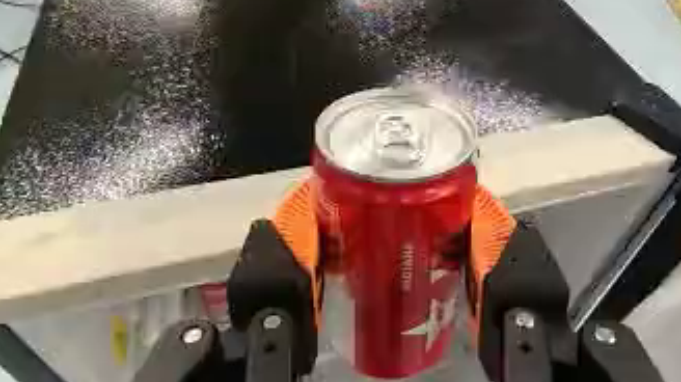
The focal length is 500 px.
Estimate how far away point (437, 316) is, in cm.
19.3
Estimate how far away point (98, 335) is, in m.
0.33
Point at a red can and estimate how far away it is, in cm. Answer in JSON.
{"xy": [397, 252], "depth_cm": 17.0}
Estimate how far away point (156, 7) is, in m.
0.42
